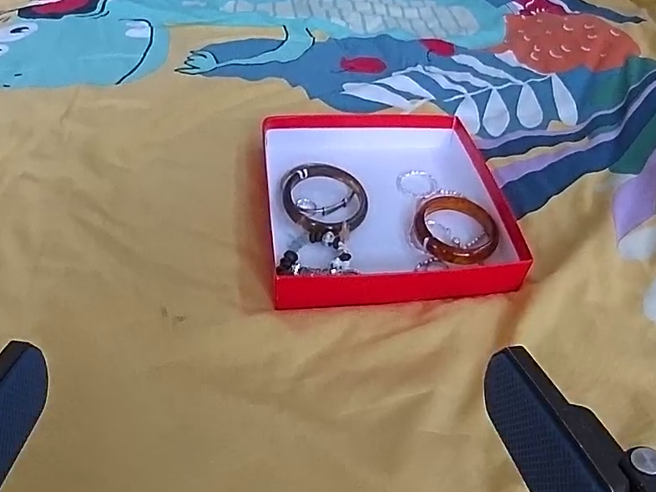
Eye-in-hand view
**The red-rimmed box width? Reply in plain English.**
roughly 21.1 centimetres

